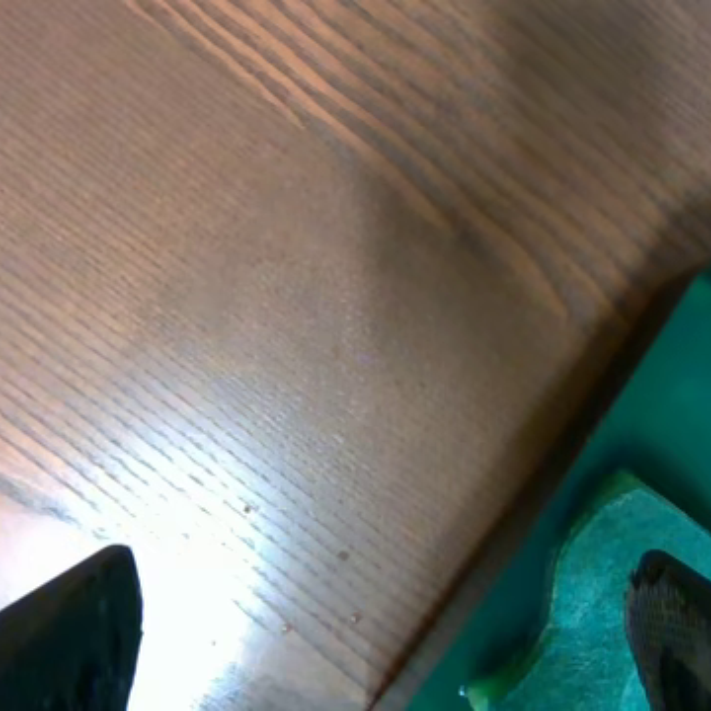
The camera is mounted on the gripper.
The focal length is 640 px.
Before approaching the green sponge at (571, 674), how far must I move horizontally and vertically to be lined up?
74 millimetres to the right; 150 millimetres down

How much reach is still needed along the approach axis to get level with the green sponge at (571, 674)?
100 millimetres

